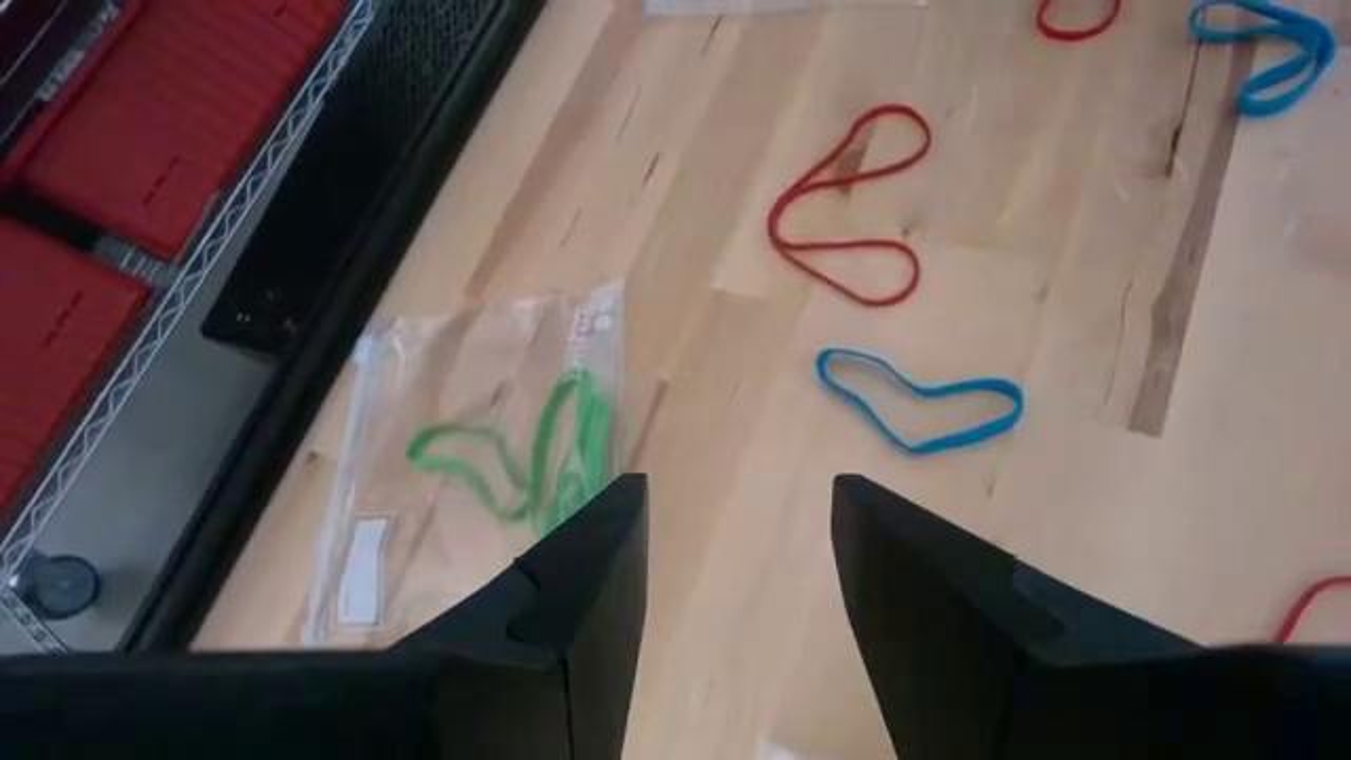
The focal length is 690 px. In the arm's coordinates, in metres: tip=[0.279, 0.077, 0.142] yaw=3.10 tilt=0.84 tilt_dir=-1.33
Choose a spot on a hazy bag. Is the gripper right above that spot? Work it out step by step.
Hazy bag: at (480, 423)
Spot straight below the gripper: (838, 617)
Gap right in the picture ≈ -0.154 m
Gap up in the picture ≈ 0.092 m
Picture right, in the arm's axes = (cos(yaw), sin(yaw)) = (cos(3.10), sin(3.10)) = (-0.999, 0.042)
Picture up, in the arm's axes = (-sin(yaw), cos(yaw)) = (-0.042, -0.999)
Move = gap right × picture right + gap up × picture up = -0.154 × (-0.999, 0.042) + 0.092 × (-0.042, -0.999) = (0.150, -0.098) m
New position = tip + move = (0.279, 0.077) + (0.150, -0.098) = (0.429, -0.021) m
Length of the move = √(0.150² + (-0.098)²) = 0.179 m
Lined up (within 0.02 m)? 0.179 ≥ 0.02, so no
